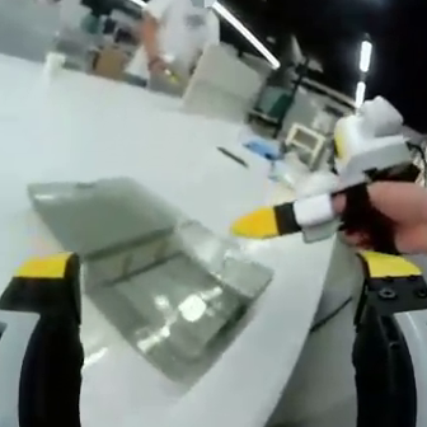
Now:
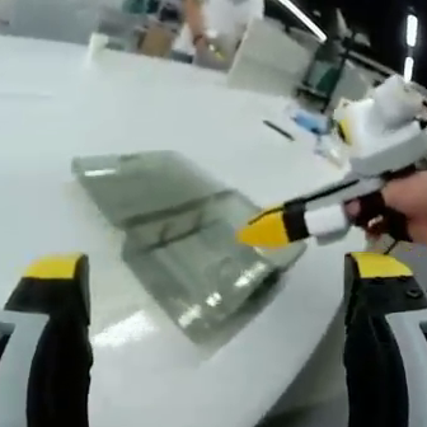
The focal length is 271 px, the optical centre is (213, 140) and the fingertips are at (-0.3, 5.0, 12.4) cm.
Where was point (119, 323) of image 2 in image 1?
[88, 361]
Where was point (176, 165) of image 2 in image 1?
[134, 194]
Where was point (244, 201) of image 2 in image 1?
[205, 231]
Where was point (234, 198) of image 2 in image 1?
[194, 229]
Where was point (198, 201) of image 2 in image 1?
[159, 232]
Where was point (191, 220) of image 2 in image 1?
[152, 252]
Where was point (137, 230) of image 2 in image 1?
[98, 263]
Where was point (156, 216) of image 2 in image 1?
[117, 248]
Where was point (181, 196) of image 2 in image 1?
[140, 227]
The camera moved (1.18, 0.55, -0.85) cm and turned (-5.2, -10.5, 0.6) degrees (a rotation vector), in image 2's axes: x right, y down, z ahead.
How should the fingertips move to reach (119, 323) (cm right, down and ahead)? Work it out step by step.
Same point in image 1: (88, 361)
Lens distortion: too large to triangulate
Estimated depth ~ 16.6 cm
Right of the camera ~ -7.3 cm
Down from the camera ~ 14.2 cm
Offset = (right, down, depth) - fingertips = (-7.3, 14.2, 16.6) - (-0.3, 5.0, 12.4) = (-7.0, 9.2, 4.2) cm
Is that point where the fingertips would close? no
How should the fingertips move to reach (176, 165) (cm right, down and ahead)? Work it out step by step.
Same point in image 1: (134, 194)
Lens distortion: too large to triangulate
Estimated depth ~ 37.5 cm
Right of the camera = (x - centre x) * depth / focal length = (176 - 213) * 37.5 / 271 = -5.1 cm
Down from the camera = (y - centre y) * depth / focal length = (165 - 140) * 37.5 / 271 = 3.5 cm
Offset = (right, down, depth) - fingertips = (-5.1, 3.5, 37.5) - (-0.3, 5.0, 12.4) = (-4.8, -1.5, 25.1) cm
Is that point where the fingertips would close? no
